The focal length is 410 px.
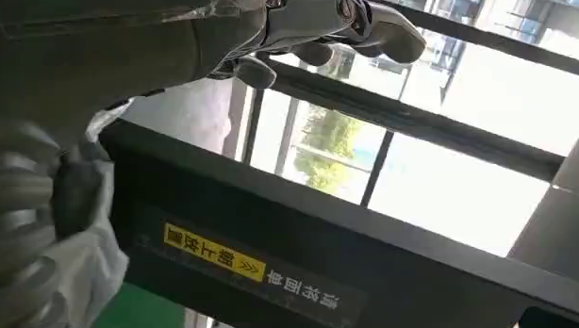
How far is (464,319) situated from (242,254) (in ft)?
0.578

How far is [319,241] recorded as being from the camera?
0.303 meters

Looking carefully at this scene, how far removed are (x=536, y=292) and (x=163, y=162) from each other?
0.950ft

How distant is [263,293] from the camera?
342mm

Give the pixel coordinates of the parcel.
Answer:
[98, 252]

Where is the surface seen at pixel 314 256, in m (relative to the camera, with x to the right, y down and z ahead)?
(0.020, 0.071, 0.310)

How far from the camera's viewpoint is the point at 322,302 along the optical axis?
12.75 inches

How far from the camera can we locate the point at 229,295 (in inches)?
14.07

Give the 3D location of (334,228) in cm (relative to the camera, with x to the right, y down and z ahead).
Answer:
(3.3, 4.7, 29.5)

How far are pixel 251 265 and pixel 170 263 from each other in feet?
0.268

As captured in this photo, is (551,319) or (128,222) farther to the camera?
(128,222)

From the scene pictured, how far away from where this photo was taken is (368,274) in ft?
0.979

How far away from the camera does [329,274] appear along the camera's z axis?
1.021 feet

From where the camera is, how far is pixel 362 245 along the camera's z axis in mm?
291

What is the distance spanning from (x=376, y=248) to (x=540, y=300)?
11.5 cm

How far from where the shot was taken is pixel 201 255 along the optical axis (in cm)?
35.1
